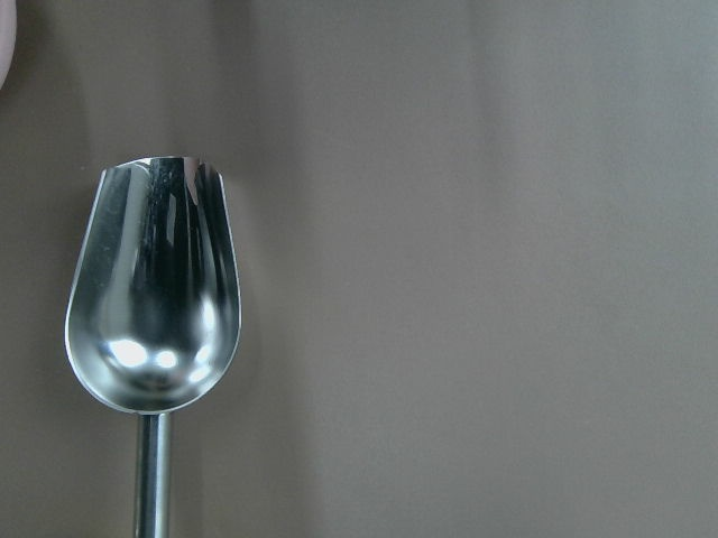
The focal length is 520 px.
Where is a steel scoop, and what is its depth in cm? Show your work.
Position in the image: (153, 319)
Opposite edges: (65, 328), (230, 361)
Span in the image = √((230 − 65)² + (361 − 328)²) = 168 px
Real span ≈ 9.5 cm
Distance = focal length × real span ÷ span in the image = 520 × 9.5 ÷ 168 = 29.4 cm
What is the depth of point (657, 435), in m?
0.342
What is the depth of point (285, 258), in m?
0.331
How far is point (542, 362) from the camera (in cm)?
33.7
